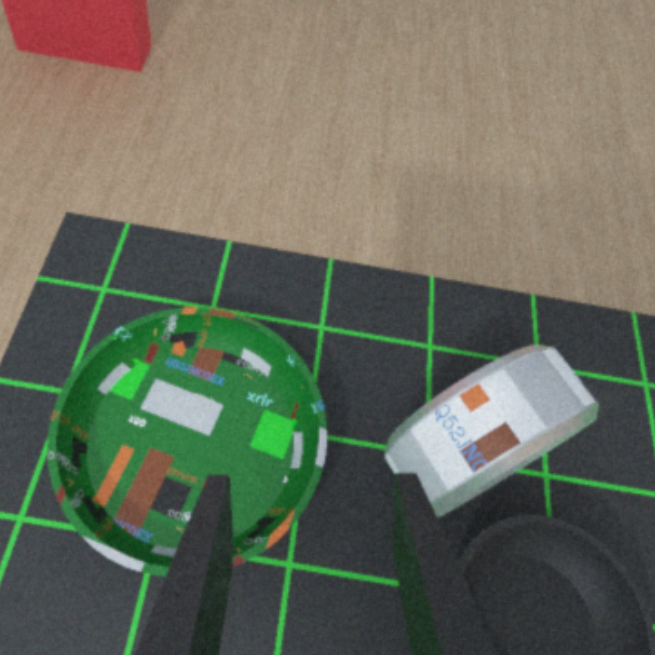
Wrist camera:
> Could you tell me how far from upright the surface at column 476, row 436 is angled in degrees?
about 56 degrees
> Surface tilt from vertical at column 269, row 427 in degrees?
about 90 degrees
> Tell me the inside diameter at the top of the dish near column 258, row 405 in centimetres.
about 11.3 cm
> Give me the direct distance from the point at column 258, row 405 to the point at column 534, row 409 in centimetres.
about 13.0 cm
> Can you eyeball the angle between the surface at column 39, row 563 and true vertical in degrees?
about 90 degrees
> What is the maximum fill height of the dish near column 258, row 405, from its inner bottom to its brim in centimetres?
about 1.8 cm
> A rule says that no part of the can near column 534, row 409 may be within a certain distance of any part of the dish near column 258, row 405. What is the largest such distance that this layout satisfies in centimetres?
about 2.6 cm
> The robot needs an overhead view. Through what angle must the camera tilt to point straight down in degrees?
about 29 degrees
